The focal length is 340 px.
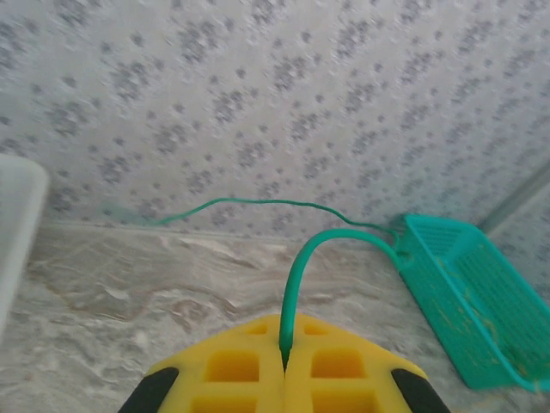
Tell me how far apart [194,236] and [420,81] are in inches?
16.54

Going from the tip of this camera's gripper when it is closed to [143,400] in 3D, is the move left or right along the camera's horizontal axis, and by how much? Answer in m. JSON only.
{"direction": "left", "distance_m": 0.024}

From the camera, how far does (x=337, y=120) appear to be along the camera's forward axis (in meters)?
0.493

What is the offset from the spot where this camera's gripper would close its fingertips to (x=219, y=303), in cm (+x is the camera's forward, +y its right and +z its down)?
(39.2, -8.7, 10.3)

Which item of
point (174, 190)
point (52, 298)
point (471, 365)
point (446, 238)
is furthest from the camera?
point (446, 238)

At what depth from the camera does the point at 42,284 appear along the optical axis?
40.0 cm

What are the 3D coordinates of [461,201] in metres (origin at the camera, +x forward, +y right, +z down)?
(0.753, 0.409, -0.012)

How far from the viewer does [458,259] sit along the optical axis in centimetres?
81.2

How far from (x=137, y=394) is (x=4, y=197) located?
450mm

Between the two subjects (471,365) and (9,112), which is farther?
(471,365)

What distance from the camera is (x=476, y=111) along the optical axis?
562mm

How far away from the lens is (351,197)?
0.631m

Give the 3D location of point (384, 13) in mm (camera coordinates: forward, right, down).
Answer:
(399, 126, -231)

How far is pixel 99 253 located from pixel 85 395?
0.597 feet

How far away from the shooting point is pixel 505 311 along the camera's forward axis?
2.333 feet

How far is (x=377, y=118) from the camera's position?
0.512 m

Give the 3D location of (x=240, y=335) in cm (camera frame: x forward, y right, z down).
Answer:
(7.7, -0.9, 2.9)

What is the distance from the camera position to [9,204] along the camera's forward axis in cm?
38.9

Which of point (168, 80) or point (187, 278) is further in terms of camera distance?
point (187, 278)

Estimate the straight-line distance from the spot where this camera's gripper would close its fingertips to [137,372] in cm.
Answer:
35.9

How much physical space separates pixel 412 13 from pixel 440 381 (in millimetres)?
555

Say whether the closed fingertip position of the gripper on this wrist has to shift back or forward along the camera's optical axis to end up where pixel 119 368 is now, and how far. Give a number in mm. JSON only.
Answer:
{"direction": "forward", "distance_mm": 278}

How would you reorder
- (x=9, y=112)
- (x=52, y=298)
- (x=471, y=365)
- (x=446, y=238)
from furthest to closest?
(x=446, y=238) > (x=471, y=365) > (x=52, y=298) > (x=9, y=112)

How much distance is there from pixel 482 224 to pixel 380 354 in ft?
2.989

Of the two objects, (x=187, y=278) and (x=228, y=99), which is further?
(x=187, y=278)

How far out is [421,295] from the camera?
0.653 m

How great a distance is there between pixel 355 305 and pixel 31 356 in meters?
0.466
